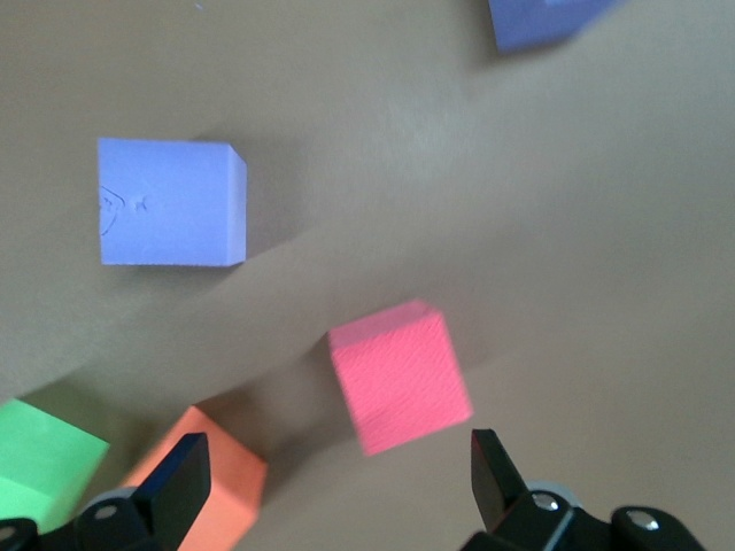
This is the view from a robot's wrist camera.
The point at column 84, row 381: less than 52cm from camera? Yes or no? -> yes
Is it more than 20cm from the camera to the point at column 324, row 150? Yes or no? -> yes
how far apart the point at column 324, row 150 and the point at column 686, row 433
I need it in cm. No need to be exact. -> 33cm
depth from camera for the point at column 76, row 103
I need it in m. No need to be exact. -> 0.26m
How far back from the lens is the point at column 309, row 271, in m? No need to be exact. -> 0.28m
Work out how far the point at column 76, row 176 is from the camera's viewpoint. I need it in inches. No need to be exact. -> 10in
